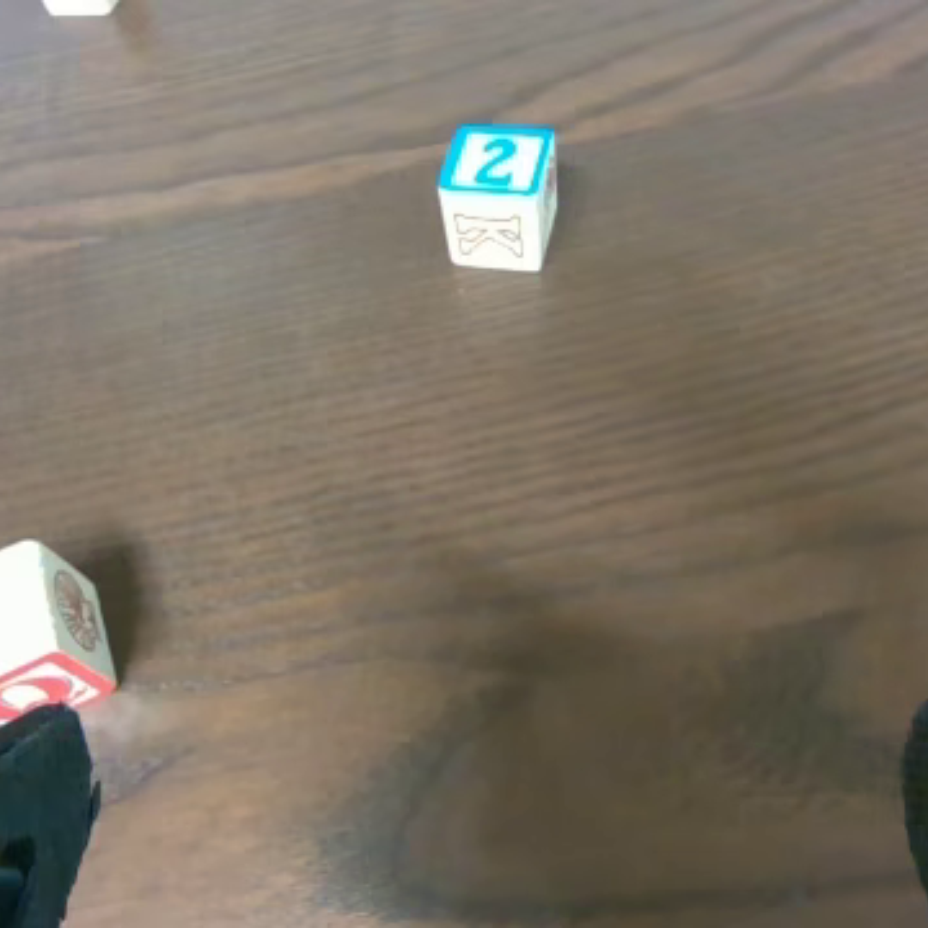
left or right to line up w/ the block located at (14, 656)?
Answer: The block located at (14, 656)? left.
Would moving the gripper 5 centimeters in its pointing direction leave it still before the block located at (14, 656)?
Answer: yes
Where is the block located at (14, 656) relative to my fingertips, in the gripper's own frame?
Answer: Shift 10.1 centimeters to the left, 4.1 centimeters down and 7.2 centimeters forward.
